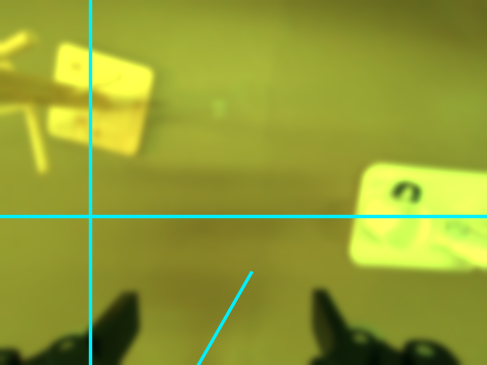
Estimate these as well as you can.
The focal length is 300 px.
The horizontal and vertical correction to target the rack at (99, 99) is 22.8 centimeters left and 17.4 centimeters up.
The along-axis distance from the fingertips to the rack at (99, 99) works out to 32.6 centimeters.
